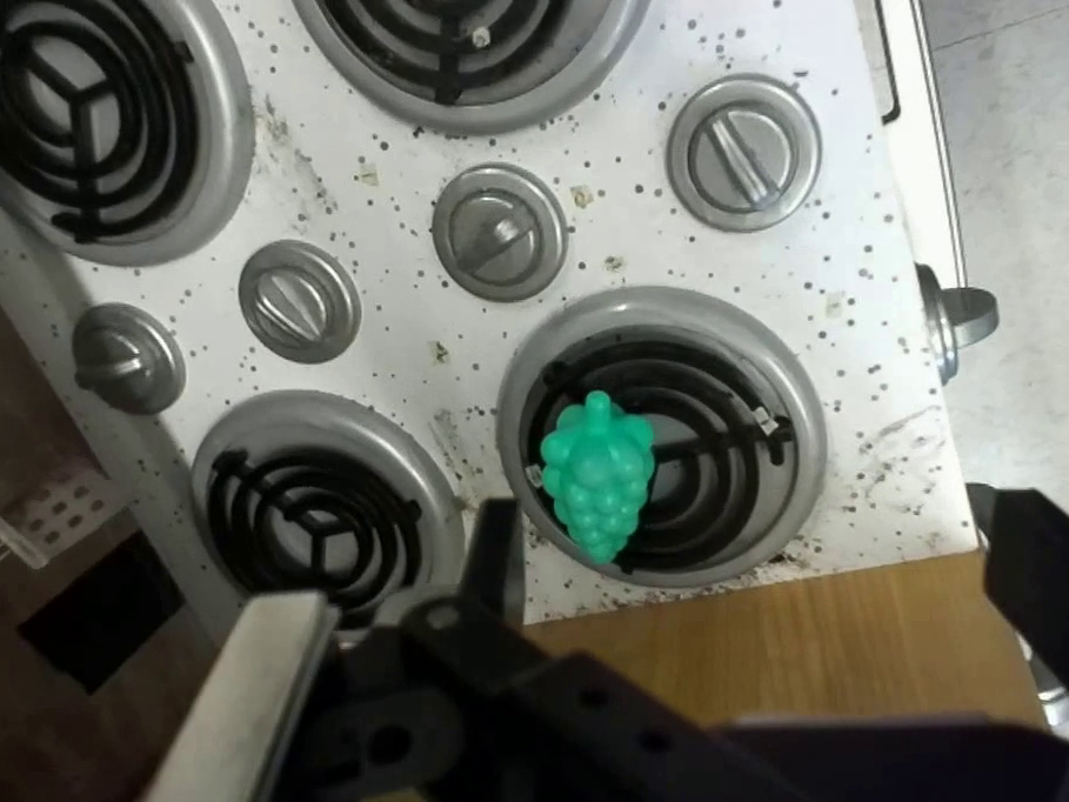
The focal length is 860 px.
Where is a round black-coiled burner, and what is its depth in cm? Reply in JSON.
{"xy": [305, 492], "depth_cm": 40.2}
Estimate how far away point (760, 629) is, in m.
0.353
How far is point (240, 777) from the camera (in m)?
0.084
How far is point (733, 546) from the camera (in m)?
0.360
